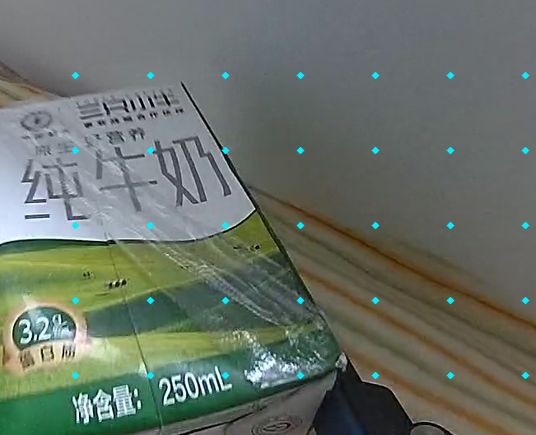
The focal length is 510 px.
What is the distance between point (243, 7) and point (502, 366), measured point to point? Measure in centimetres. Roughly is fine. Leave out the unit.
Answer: 13
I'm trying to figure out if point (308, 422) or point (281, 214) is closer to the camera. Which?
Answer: point (308, 422)
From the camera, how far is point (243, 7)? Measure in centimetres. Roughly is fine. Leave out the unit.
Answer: 13
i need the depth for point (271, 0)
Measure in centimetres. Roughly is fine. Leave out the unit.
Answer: 12
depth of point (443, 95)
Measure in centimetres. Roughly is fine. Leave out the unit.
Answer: 12
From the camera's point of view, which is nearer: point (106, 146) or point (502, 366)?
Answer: point (106, 146)
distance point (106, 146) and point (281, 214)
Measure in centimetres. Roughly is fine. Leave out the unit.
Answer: 7
